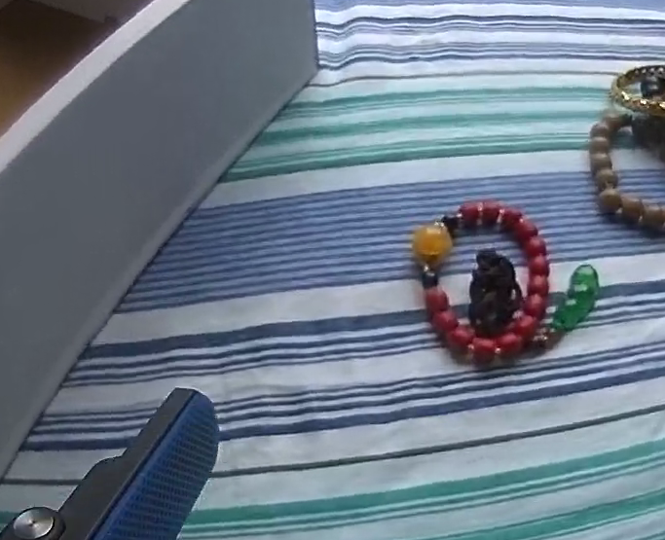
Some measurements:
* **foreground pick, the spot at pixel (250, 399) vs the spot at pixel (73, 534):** The spot at pixel (73, 534).
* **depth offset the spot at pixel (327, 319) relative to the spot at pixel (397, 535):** 0.049 m.
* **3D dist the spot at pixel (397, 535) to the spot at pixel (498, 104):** 0.224 m.
